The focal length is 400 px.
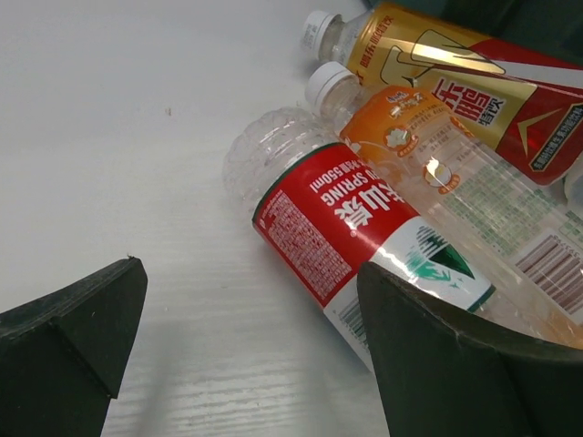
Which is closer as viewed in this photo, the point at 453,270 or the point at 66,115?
the point at 453,270

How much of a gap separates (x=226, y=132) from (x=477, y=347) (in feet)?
0.744

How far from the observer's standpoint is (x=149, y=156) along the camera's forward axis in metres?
0.250

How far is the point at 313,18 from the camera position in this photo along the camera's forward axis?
10.75 inches

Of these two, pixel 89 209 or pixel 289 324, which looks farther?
pixel 89 209

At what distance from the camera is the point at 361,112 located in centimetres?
21.3

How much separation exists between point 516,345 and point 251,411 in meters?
0.137

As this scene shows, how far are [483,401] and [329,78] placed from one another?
0.684 feet

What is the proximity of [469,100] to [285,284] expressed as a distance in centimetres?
14.7

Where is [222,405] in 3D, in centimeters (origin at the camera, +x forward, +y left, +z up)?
(17.8, 3.2, -8.6)

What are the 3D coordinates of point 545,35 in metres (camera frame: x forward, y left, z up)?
(0.291, -0.178, 0.129)

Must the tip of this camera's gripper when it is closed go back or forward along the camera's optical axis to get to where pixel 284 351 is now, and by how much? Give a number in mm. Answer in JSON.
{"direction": "forward", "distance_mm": 46}

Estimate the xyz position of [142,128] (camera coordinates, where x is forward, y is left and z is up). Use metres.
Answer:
(0.262, 0.101, 0.061)

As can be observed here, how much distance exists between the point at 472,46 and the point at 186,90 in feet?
0.615

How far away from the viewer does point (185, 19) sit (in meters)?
0.332

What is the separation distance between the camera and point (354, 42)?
25.1cm

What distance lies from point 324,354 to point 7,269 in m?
0.173

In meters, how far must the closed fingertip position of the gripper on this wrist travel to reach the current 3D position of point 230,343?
0.064

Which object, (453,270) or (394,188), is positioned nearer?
(453,270)

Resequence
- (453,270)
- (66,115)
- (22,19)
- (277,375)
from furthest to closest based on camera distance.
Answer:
(22,19), (66,115), (277,375), (453,270)

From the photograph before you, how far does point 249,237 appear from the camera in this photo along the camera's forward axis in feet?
0.746

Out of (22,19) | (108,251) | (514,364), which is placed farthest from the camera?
(22,19)

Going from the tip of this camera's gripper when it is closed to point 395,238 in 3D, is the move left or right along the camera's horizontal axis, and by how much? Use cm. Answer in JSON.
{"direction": "right", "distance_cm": 5.8}

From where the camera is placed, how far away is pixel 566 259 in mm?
172

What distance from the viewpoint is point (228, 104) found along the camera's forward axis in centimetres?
28.3

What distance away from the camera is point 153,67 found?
0.295 metres

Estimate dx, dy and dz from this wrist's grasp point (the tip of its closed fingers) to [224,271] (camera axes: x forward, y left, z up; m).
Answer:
(0.065, 0.021, -0.011)
